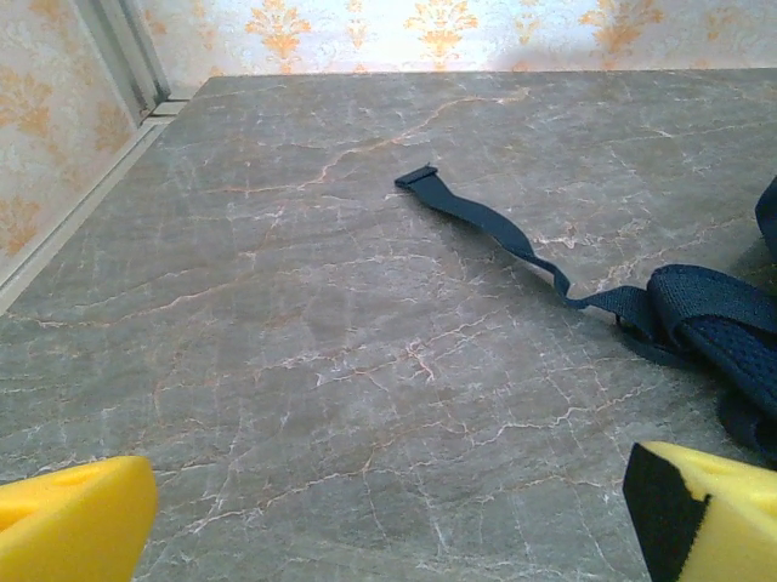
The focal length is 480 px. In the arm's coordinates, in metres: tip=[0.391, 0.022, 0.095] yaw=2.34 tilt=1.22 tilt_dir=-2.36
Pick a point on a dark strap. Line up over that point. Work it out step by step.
Dark strap: pixel (695, 312)
Going straight down, the gripper lands at: (402, 579)
Error right in the picture ≈ 0.112 m
Error up in the picture ≈ 0.078 m
Picture right, in the arm's axes = (cos(yaw), sin(yaw)) = (cos(2.34), sin(2.34)) = (-0.696, 0.718)
Picture up, in the arm's axes = (-sin(yaw), cos(yaw)) = (-0.718, -0.696)
Move = error right × picture right + error up × picture up = 0.112 × (-0.696, 0.718) + 0.078 × (-0.718, -0.696) = (-0.134, 0.026) m
Target = tip + move = (0.391, 0.022) + (-0.134, 0.026) = (0.257, 0.048) m
Distance to move = √((-0.134)² + 0.026²) = 0.136 m
Lined up to begin with (within 0.02 m)? 0.136 ≥ 0.02, so no
